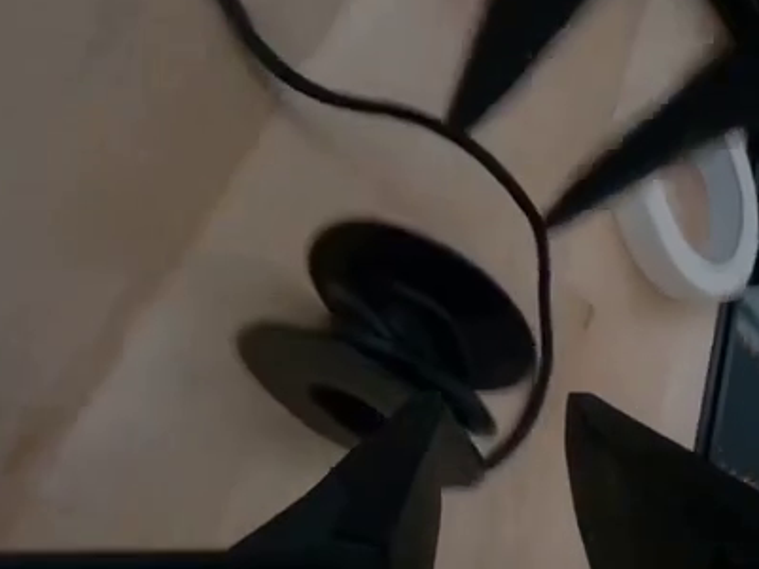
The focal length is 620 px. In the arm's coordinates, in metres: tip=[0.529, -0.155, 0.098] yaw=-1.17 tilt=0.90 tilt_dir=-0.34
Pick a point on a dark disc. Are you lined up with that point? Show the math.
Dark disc: at (430, 297)
Spot straight below the gripper: (280, 443)
Error right in the image ≈ 0.012 m
Error up in the image ≈ 0.033 m
Image right, in the arm's axes = (cos(yaw), sin(yaw)) = (cos(-1.17), sin(-1.17)) = (0.390, -0.921)
Image up, in the arm's axes = (-sin(yaw), cos(yaw)) = (0.921, 0.390)
Move = error right × image right + error up × image up = 0.012 × (0.390, -0.921) + 0.033 × (0.921, 0.390) = (0.035, 0.002) m
Target = tip + move = (0.529, -0.155) + (0.035, 0.002) = (0.564, -0.153) m
Distance to move = √(0.035² + 0.002²) = 0.035 m
Lined up (within 0.02 m)? 0.035 ≥ 0.02, so no
